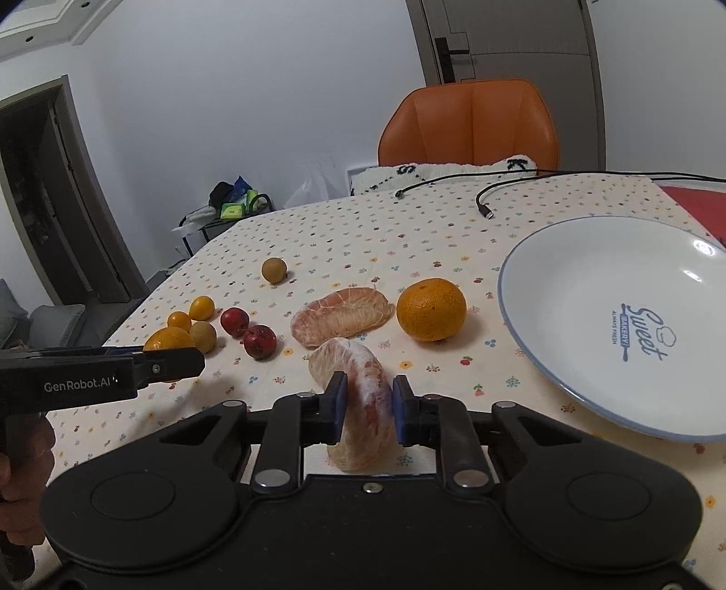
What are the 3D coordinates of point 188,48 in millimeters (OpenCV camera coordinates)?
(-1105, -1500, 1376)

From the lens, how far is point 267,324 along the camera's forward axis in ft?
0.917

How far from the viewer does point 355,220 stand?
440 millimetres

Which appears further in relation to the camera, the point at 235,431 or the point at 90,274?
the point at 90,274

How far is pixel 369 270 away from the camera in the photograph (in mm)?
315

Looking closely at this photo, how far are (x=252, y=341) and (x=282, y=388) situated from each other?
0.148ft

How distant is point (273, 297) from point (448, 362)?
18.7 cm

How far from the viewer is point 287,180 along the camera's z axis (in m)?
1.818

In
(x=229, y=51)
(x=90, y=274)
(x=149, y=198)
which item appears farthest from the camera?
(x=90, y=274)

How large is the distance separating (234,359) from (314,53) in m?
1.710

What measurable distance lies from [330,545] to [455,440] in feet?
0.133

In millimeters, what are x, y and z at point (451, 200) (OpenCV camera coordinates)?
(102, -129, 423)

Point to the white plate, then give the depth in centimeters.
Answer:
(566, 253), 22.2 centimeters

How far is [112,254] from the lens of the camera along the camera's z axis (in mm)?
2160

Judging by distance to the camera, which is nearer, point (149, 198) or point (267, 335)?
point (267, 335)

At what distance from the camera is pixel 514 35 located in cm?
111.1

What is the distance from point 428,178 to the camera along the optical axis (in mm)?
764

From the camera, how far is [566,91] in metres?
1.204

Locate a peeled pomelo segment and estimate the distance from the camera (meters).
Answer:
[363, 400], 0.128 meters
